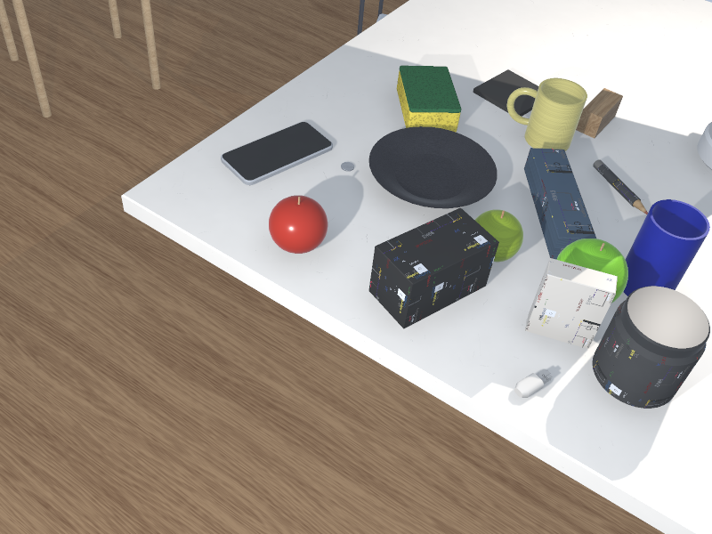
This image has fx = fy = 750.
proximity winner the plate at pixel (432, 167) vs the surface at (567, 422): The surface at (567, 422)
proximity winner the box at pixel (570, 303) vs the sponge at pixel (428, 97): The box
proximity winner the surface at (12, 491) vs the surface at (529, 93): The surface at (529, 93)
